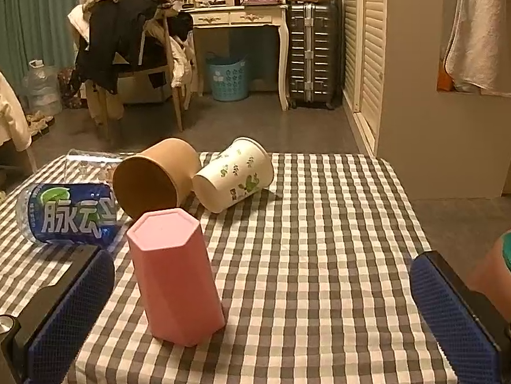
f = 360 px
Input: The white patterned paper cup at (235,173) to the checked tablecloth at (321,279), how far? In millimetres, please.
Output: about 161 mm
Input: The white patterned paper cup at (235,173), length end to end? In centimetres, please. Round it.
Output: about 10 cm
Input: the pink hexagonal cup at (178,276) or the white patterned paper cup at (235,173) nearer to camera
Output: the pink hexagonal cup
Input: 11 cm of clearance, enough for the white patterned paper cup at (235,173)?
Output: yes
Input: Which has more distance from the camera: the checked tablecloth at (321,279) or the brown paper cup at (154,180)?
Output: the brown paper cup
